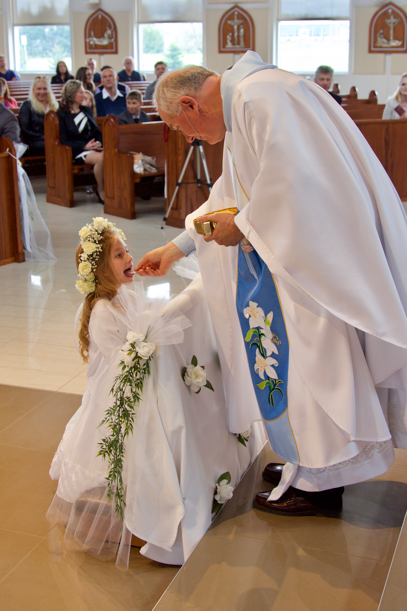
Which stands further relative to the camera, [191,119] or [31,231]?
[31,231]

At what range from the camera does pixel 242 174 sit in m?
1.85

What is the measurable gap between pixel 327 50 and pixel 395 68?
1814mm

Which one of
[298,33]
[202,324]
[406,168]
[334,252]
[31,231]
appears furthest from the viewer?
[298,33]

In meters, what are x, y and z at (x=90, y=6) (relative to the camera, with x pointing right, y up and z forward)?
(-2.90, 7.67, 15.37)

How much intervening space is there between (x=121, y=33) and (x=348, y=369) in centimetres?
1572

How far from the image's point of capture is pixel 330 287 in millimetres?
1673

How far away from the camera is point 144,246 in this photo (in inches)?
226

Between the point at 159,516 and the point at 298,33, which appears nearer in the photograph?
the point at 159,516

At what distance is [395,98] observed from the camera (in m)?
7.64

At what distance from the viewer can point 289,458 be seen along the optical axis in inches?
76.6

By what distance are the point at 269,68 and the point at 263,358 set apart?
0.90 metres

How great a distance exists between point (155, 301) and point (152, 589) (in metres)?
0.89

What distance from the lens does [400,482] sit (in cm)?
219

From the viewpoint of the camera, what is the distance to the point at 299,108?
170 cm

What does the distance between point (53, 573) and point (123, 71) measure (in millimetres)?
12568

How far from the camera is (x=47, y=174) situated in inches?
307

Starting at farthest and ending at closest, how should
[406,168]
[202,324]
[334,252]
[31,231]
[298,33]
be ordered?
[298,33], [406,168], [31,231], [202,324], [334,252]

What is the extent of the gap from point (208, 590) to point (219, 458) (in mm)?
489

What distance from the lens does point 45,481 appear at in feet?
7.79

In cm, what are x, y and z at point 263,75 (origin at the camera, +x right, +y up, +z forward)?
(18, 67, 176)

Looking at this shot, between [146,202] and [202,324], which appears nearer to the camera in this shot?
[202,324]

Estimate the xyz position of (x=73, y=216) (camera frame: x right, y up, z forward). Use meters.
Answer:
(-1.55, 1.06, 7.12)
